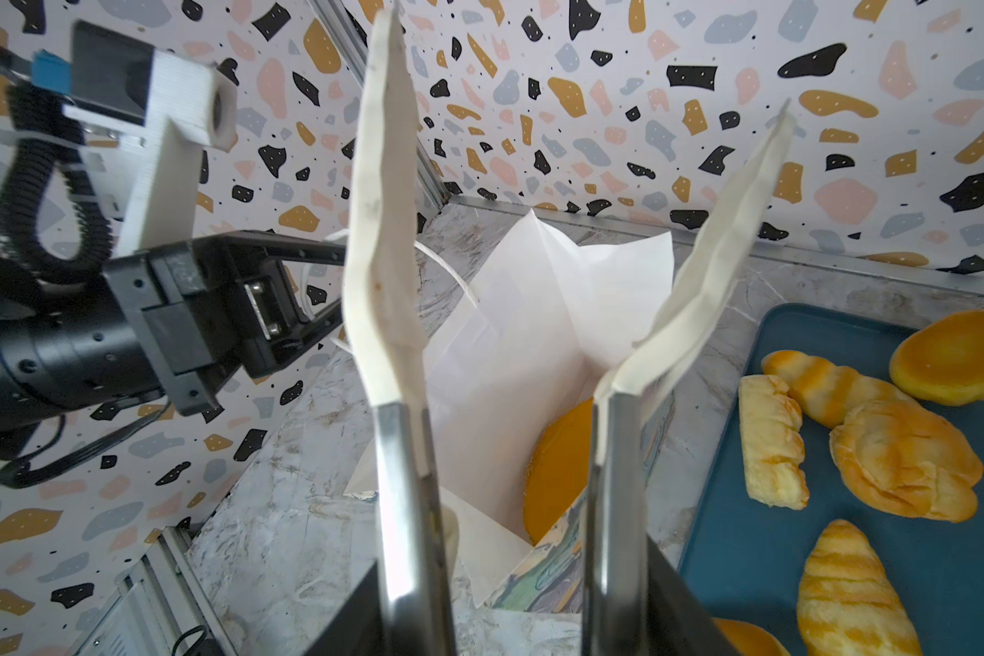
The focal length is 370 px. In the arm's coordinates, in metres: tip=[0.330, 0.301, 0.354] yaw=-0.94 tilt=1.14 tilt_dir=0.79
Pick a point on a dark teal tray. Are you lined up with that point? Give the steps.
Dark teal tray: pixel (960, 572)
Where the gripper would land if lowered straight down: (516, 534)
Error right in the image ≈ 0.250 m
Error up in the image ≈ 0.010 m, ignoring height (the point only appears below the landing spot because of the viewpoint)
Image right, in the arm's axes = (cos(yaw), sin(yaw)) = (cos(-0.94), sin(-0.94)) = (0.590, -0.808)
Image up, in the arm's axes = (-sin(yaw), cos(yaw)) = (0.808, 0.590)
Move = error right · image right + error up · image up = 0.250 · (0.590, -0.808) + 0.010 · (0.808, 0.590) = (0.156, -0.196) m
Target = tip + move = (0.330, 0.301) + (0.156, -0.196) = (0.486, 0.105) m
Distance to move = √(0.156² + (-0.196)²) = 0.251 m
Lined up (within 0.02 m)? 0.251 ≥ 0.02, so no
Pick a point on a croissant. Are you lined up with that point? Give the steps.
Croissant: pixel (827, 388)
Where the gripper would land if lowered straight down: (516, 534)
Error right in the image ≈ 0.210 m
Error up in the image ≈ 0.146 m
Image right, in the arm's axes = (cos(yaw), sin(yaw)) = (cos(-0.94), sin(-0.94)) = (0.590, -0.808)
Image up, in the arm's axes = (-sin(yaw), cos(yaw)) = (0.808, 0.590)
Move = error right · image right + error up · image up = 0.210 · (0.590, -0.808) + 0.146 · (0.808, 0.590) = (0.242, -0.084) m
Target = tip + move = (0.330, 0.301) + (0.242, -0.084) = (0.572, 0.217) m
Distance to move = √(0.242² + (-0.084)²) = 0.256 m
Lined up (within 0.02 m)? 0.256 ≥ 0.02, so no
